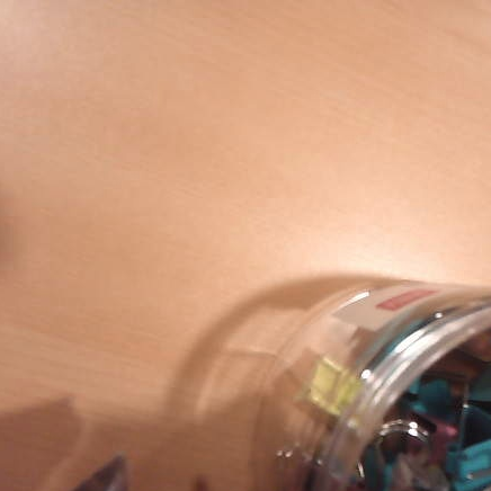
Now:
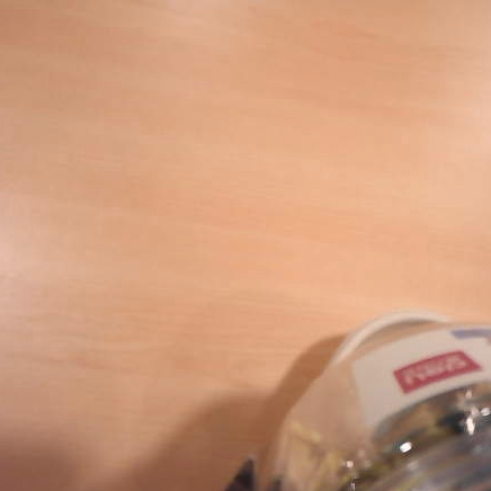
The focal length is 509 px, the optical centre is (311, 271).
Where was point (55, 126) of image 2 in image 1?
out of view
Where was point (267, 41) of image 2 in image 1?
out of view
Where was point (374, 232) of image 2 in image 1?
out of view
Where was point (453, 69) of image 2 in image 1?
out of view
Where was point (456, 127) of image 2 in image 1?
out of view
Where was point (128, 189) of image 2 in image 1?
out of view
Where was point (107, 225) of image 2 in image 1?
out of view
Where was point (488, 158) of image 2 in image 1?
out of view
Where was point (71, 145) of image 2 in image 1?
out of view
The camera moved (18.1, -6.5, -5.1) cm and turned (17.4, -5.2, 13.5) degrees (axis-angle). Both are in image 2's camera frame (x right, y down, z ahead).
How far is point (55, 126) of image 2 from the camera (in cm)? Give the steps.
Match in image 1: out of view, so can't triangulate
Depth by eye: about 27.7 cm
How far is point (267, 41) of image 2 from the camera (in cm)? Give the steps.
Match in image 1: out of view, so can't triangulate
Depth by eye: about 31.5 cm
